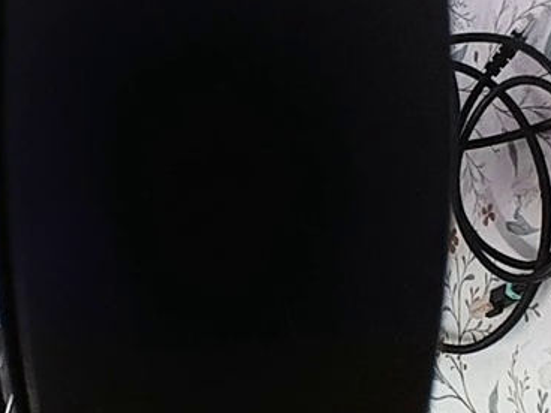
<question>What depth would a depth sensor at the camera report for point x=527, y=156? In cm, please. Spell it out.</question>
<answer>twenty-nine centimetres</answer>
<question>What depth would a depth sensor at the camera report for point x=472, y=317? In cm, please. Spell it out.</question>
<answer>thirty-two centimetres</answer>
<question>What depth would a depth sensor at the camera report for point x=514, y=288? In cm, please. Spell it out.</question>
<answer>twenty-eight centimetres</answer>
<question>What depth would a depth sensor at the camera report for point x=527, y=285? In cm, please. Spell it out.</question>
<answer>twenty-seven centimetres</answer>
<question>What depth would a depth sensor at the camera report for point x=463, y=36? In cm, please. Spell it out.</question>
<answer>thirty-five centimetres</answer>
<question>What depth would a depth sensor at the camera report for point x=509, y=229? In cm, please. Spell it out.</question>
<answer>thirty centimetres</answer>
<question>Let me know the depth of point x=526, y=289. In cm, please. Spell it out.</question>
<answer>twenty-seven centimetres</answer>
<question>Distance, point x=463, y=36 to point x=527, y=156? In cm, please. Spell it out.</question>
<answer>eleven centimetres</answer>
